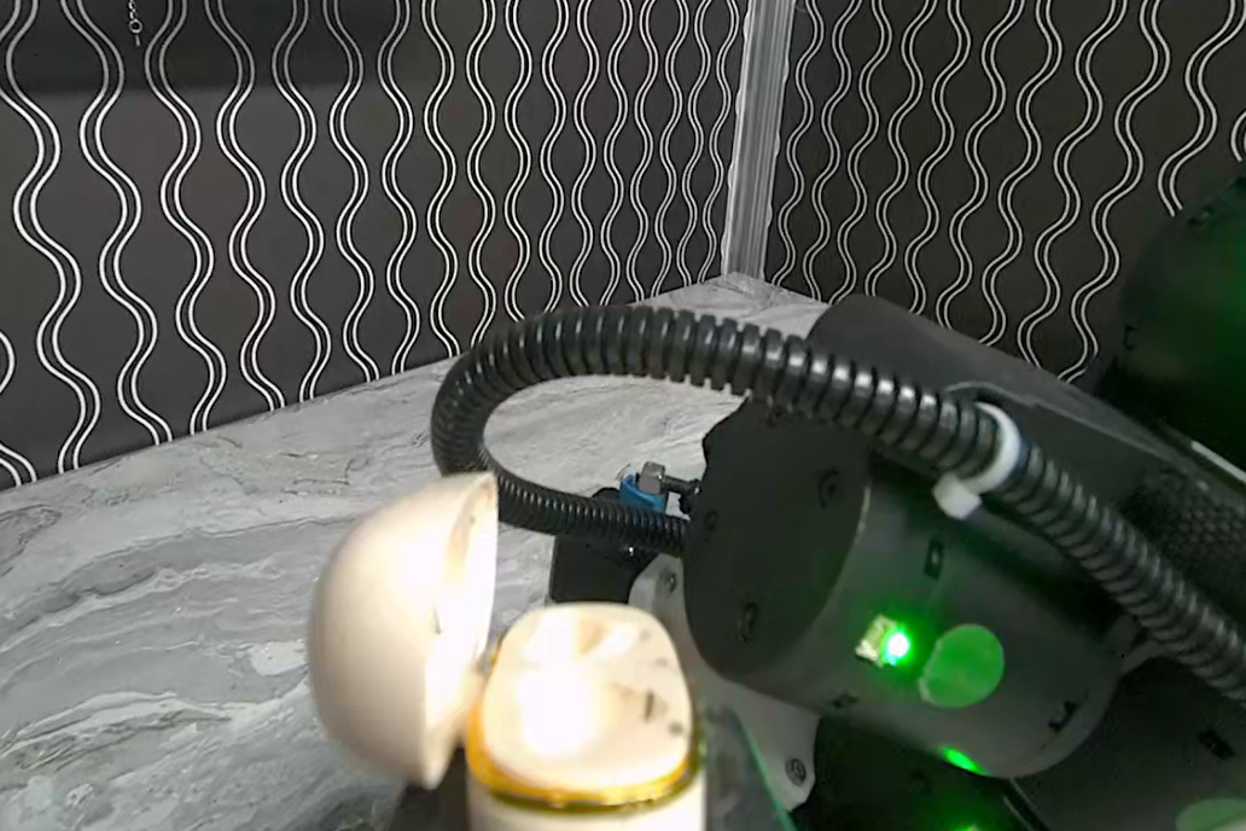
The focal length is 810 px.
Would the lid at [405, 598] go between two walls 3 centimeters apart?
yes
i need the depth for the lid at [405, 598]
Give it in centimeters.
Somewhere near 7.4 centimeters.
